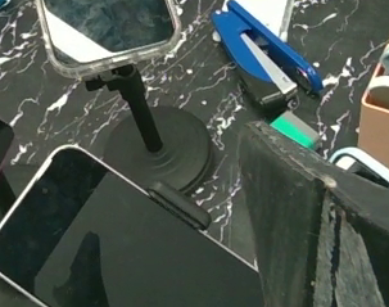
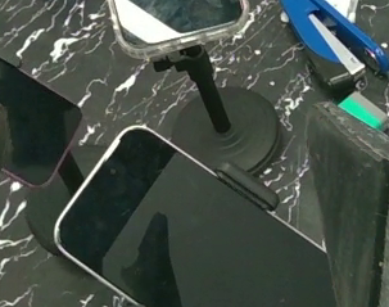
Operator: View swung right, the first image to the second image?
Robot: no
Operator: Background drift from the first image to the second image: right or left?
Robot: right
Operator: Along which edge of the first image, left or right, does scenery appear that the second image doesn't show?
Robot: right
